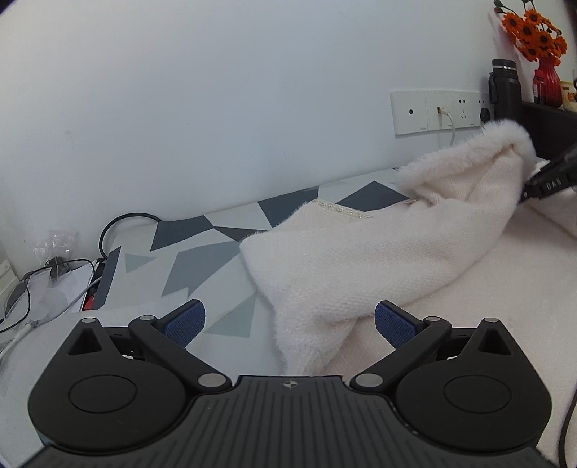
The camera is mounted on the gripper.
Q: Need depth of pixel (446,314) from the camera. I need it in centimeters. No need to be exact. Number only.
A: 18
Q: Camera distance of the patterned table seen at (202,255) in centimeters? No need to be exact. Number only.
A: 33
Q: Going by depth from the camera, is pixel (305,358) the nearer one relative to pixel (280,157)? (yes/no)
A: Yes
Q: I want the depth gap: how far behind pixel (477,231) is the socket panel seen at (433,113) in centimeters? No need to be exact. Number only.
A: 26
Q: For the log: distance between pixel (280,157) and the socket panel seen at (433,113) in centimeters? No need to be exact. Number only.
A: 35
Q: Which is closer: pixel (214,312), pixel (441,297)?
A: pixel (441,297)
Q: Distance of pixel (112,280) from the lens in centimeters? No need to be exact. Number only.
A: 32
